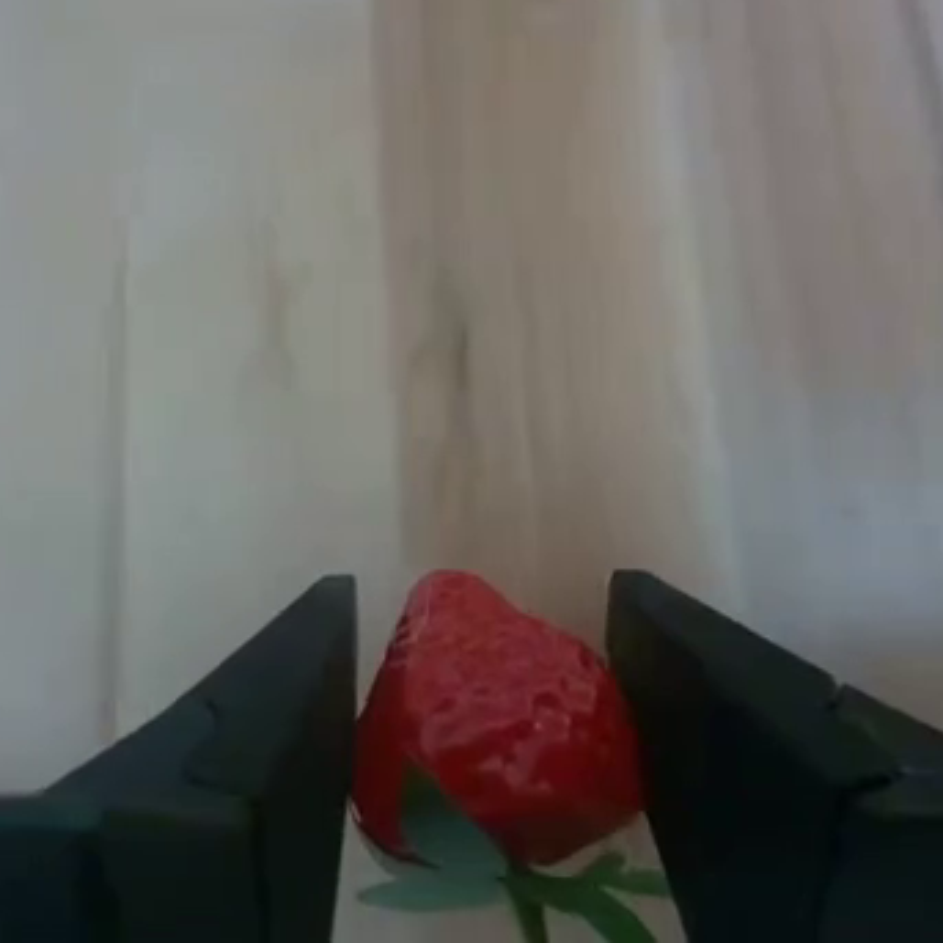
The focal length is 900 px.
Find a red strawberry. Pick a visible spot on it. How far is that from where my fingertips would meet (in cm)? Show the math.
Where the fingertips would meet: at (487, 604), depth ≈ 10.9 cm
Red strawberry: at (496, 707), depth ≈ 8.9 cm
Ahead = object depth − fingertip depth = 8.9 − 10.9 = -2.0 cm
Right of the fingertips ≈ -0.1 cm
Down from the fingertips ≈ 0.7 cm
Straight-line distance = √(ahead² + right² + down²) = √((-2.0)² + (-0.1)² + 0.7²) = 2.1 cm
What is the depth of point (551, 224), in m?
0.131
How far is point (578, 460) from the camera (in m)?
0.123
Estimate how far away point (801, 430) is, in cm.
11.7
